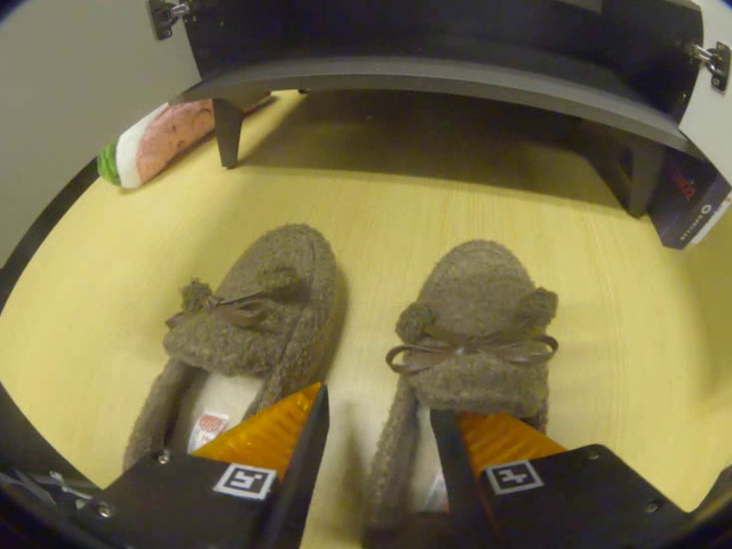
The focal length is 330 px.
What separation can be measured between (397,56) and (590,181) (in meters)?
0.273

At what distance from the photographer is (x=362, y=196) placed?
0.293m

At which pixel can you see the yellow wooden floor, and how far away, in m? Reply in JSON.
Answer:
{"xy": [633, 313], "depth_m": 0.199}

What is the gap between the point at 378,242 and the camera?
257 mm

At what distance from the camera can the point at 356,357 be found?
0.656ft

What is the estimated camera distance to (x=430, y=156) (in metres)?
0.332

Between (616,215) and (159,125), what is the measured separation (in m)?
0.544

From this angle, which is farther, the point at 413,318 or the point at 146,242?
the point at 146,242

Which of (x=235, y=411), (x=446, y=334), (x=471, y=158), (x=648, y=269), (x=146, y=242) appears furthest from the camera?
(x=471, y=158)

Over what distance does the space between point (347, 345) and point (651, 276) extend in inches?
11.39

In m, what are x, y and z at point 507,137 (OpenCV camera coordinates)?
(0.186, -0.205, 0.359)

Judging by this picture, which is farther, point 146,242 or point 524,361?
point 146,242

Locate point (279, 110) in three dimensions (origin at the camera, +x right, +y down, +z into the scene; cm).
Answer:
(-14.0, -29.2, 43.4)

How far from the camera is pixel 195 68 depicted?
0.209 metres

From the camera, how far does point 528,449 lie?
7.9cm

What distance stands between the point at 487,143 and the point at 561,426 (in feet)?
1.163

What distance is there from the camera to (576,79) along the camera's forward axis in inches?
8.30

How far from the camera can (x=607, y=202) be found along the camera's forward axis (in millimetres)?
280
